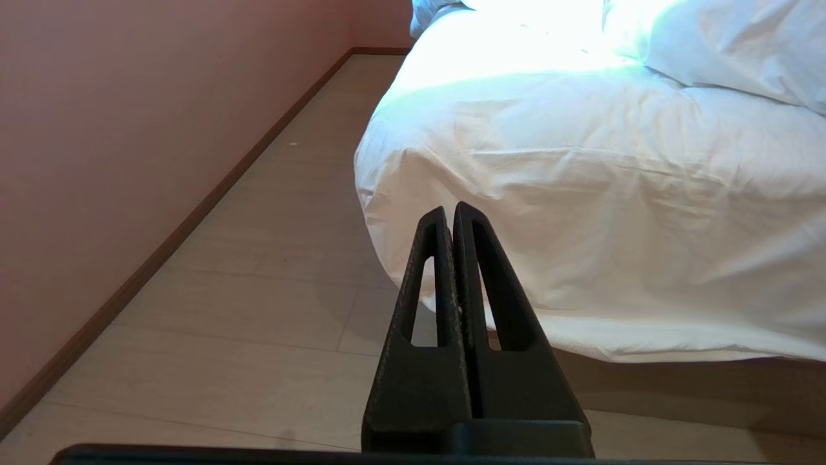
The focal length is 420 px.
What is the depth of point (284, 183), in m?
1.32
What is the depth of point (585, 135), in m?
0.45
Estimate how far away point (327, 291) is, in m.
0.98
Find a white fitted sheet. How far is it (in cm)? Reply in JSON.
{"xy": [643, 179], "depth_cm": 44.1}
